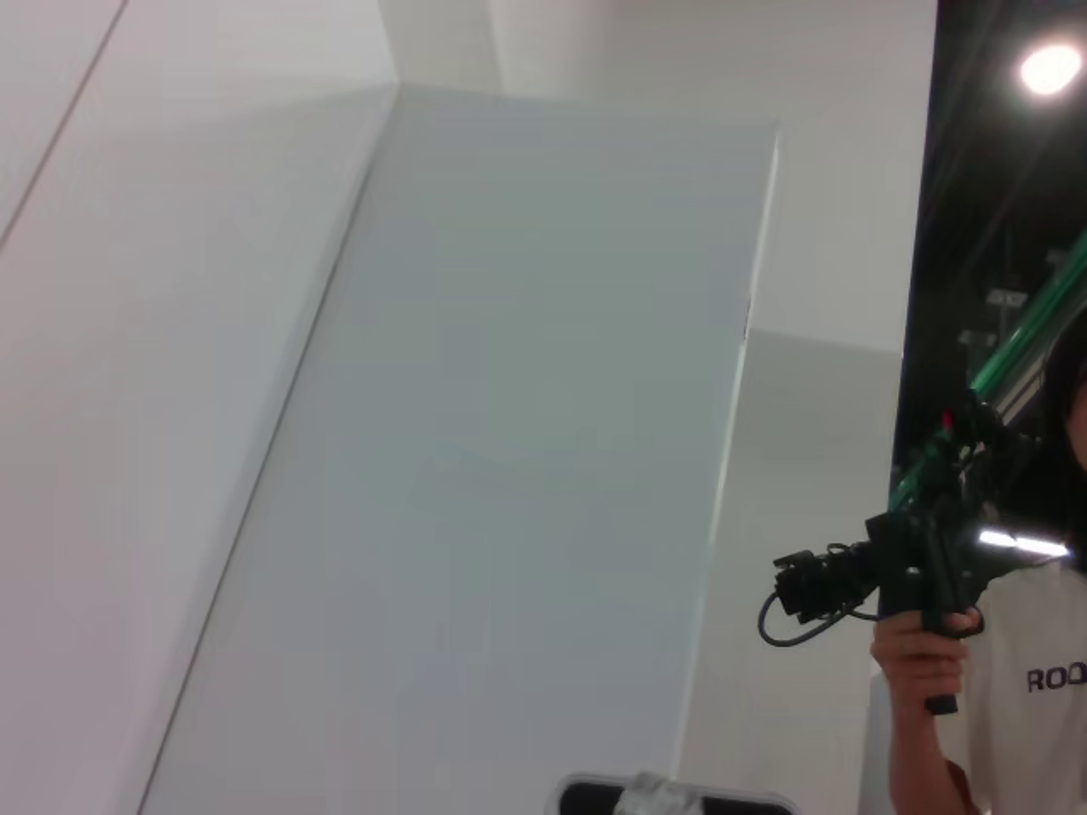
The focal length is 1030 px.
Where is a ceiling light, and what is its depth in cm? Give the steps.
Location: (1050, 67)
Edge pixels: (1029, 88), (1071, 46)
Size in the image = sqrt((1071 - 1029)^2 + (88 - 46)^2) = 59 px
Real size ≈ 18.0 cm
Depth = focal length * real size / size in the image = 1030 * 18.0 / 59 = 314.2 cm
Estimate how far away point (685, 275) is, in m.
0.966
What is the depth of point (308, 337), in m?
0.965
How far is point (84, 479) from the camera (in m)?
0.672
